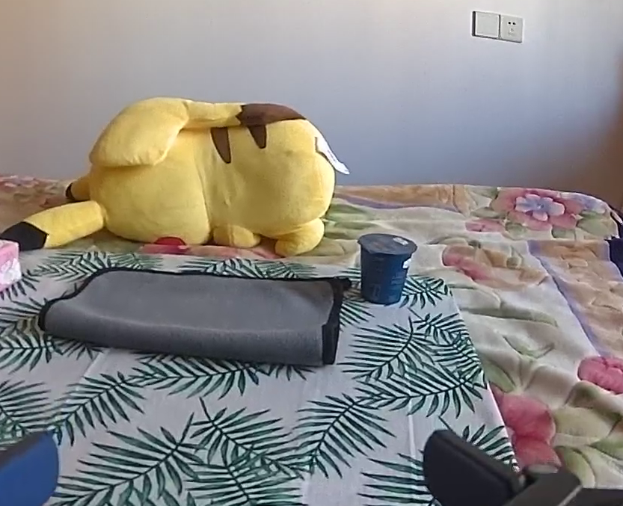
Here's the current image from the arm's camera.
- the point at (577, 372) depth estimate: 55 cm
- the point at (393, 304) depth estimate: 64 cm
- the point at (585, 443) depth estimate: 44 cm
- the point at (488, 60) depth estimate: 168 cm
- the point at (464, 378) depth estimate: 50 cm
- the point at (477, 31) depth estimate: 165 cm
